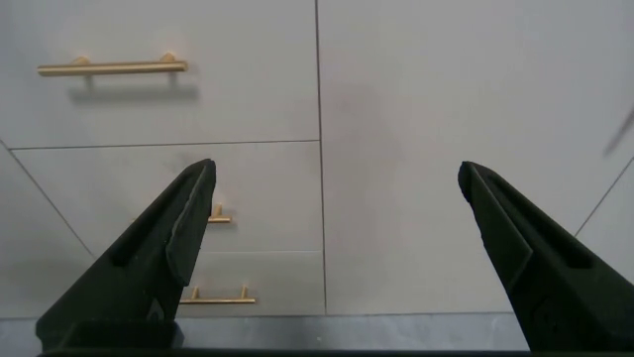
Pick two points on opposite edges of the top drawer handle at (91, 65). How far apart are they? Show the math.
Physical size ≈ 14.9 cm
Edge pixels: (37, 68), (185, 61)
Apparent size = √((185 - 37)² + (68 - 61)²) = 148 px
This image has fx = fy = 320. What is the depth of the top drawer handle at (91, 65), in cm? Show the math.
Depth = focal length × physical size / apparent size = 320 × 14.9 / 148 = 32.2 cm
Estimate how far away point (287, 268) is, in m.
0.631
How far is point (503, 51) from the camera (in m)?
0.343
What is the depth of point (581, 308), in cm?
6.8
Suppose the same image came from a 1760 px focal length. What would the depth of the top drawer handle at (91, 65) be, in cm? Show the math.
Depth = focal length × physical size / apparent size = 1760 × 14.9 / 148 = 177.2 cm
